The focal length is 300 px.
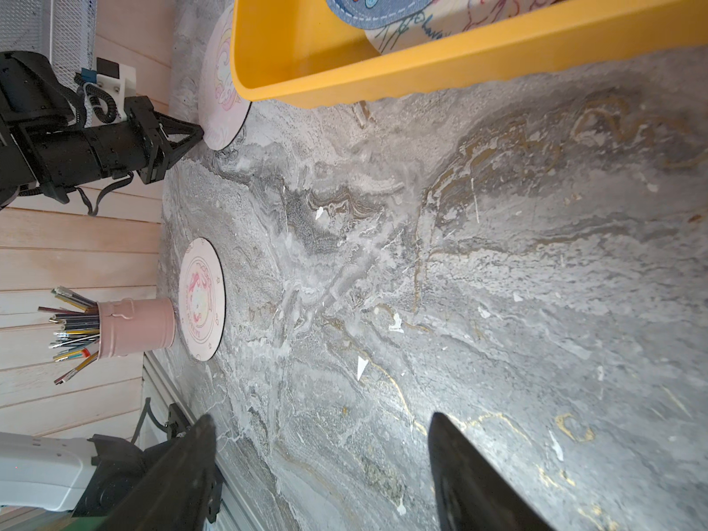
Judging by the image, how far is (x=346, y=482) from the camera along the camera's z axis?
258 mm

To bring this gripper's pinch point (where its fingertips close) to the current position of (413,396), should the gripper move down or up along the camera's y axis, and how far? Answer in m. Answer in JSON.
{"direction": "down", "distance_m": 0.037}

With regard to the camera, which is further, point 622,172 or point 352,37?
point 352,37

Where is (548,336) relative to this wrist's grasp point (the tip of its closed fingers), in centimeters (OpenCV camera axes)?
(10.9, -1.5, 7.1)

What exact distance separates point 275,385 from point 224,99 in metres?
0.37

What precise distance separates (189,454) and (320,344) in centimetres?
20.8

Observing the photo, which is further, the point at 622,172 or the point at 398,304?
the point at 398,304

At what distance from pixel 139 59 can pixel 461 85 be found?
650 mm

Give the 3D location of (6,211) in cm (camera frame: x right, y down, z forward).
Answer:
(-58.5, -8.5, 44.2)

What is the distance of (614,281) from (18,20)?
29.80 inches

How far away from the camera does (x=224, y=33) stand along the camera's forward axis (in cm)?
41.2

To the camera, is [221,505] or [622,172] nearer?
[622,172]

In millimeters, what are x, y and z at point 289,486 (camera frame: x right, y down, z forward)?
(-69, 217, 309)

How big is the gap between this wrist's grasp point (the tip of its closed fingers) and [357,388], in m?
0.16

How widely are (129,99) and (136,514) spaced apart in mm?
437

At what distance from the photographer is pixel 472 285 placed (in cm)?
19.1

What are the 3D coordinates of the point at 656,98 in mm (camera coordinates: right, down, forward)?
(130, -68, 142)

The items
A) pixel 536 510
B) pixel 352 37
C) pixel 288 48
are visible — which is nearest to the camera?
pixel 536 510

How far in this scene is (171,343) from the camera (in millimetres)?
546

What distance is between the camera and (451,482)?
0.08 m

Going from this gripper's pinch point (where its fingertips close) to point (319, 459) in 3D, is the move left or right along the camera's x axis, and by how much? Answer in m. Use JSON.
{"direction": "left", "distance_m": 0.026}

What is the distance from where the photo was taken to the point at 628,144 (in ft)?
0.48

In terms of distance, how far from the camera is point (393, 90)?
194 millimetres

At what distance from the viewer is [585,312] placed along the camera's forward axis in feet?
0.52

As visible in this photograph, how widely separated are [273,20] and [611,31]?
23.9cm

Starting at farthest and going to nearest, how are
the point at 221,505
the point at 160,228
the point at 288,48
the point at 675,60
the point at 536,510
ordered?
the point at 160,228
the point at 221,505
the point at 288,48
the point at 536,510
the point at 675,60

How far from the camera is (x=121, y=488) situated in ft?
1.10
